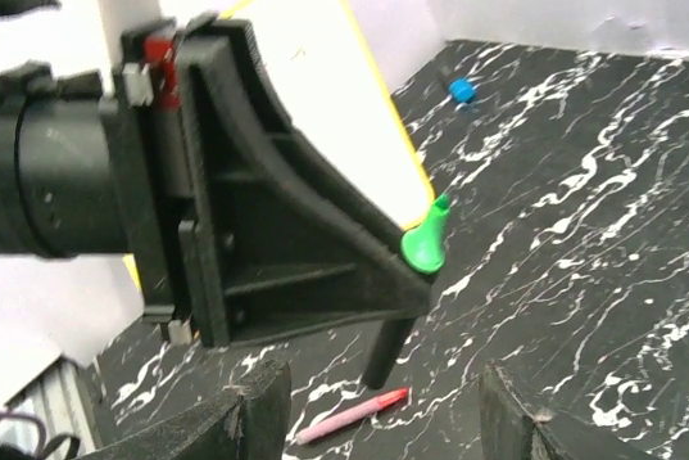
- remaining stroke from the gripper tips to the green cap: 75 mm
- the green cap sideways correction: right 14 mm
